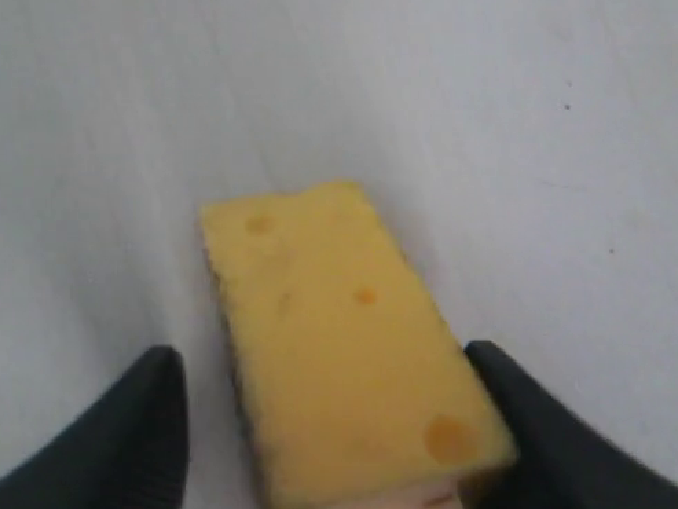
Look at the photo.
What margin of depth does the surface at (237, 39) have over the yellow sponge at (341, 354)? Answer in a sentence. The range offset of the surface at (237, 39) beyond the yellow sponge at (341, 354) is 4.4 cm.
What's the depth to the surface at (109, 21)? Answer in a sentence. From where the picture was taken, the surface at (109, 21) is about 14.3 cm away.
Am I right that the surface at (94, 235) is closer to the camera than the surface at (608, 69), or not? Yes
